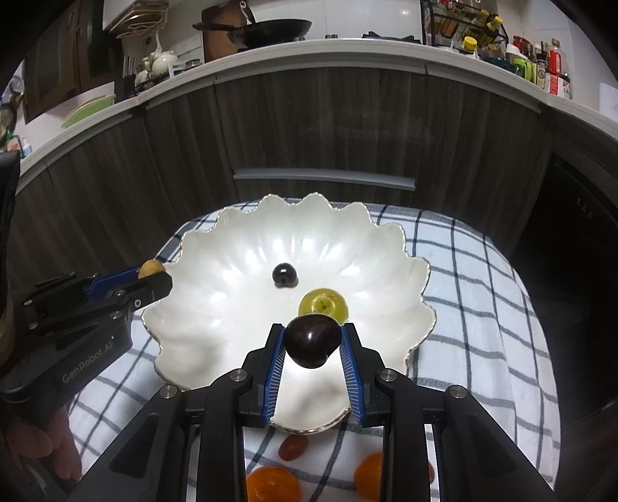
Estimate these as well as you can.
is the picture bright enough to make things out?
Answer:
yes, it's well lit
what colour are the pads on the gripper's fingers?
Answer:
the pads are blue.
Which one is more distant from the lens: point [205, 89] or the white scalloped bowl at [216, 270]? Answer in JSON.
Answer:
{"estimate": "point [205, 89]"}
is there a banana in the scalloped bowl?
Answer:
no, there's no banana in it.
